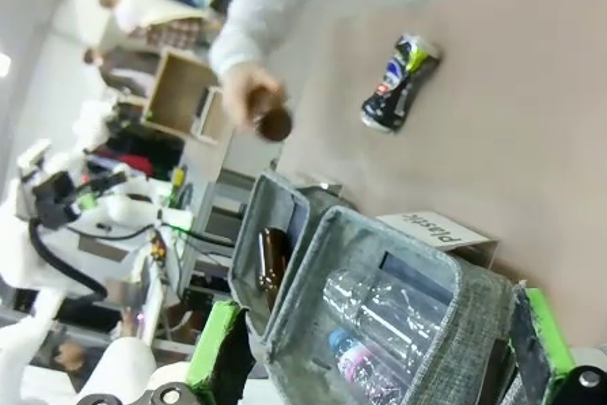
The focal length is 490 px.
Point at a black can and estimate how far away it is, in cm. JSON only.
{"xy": [398, 82], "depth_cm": 63.6}
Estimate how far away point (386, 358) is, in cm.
53.8
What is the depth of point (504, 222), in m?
0.47
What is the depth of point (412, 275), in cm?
55.6
